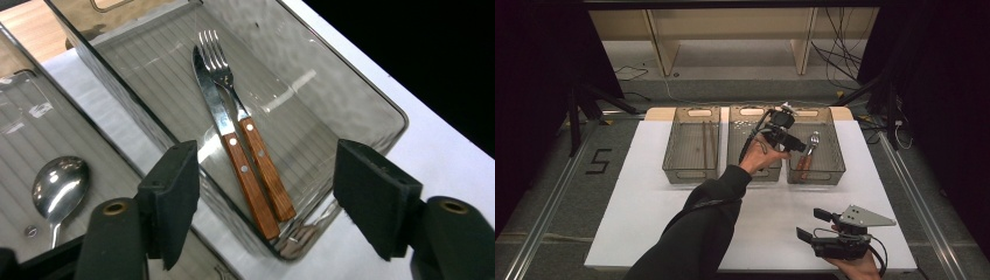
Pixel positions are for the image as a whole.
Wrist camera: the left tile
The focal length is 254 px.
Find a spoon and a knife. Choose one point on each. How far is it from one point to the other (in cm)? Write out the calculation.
Spoon: pixel (60, 188), depth ≈ 19.2 cm
Knife: pixel (212, 105), depth ≈ 25.1 cm
Offset across the image ≈ 13.1 cm
Depth offset = 25.1 - 19.2 = 5.9 cm
Total distance = √(offset across the image² + depth offset²) = √(13.1² + 5.9²) = 14.4 cm
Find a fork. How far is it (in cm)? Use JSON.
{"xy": [225, 76], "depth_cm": 26.7}
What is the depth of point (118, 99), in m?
0.23
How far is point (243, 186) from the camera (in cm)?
21.9
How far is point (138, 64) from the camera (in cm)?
25.6
